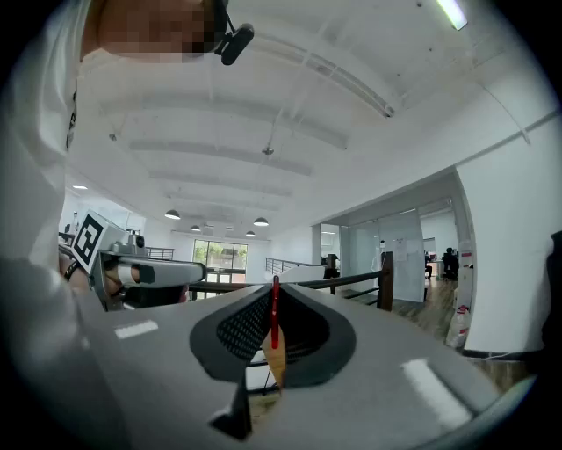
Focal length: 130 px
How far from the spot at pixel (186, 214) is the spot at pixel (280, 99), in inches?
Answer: 290.2in
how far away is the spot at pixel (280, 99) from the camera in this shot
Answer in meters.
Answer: 1.838m
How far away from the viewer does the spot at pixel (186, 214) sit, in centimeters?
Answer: 668.1cm
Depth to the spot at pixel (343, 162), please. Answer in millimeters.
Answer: 2753mm
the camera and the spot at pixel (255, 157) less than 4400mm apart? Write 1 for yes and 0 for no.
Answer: 1
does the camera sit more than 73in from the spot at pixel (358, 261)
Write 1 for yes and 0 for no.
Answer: 1
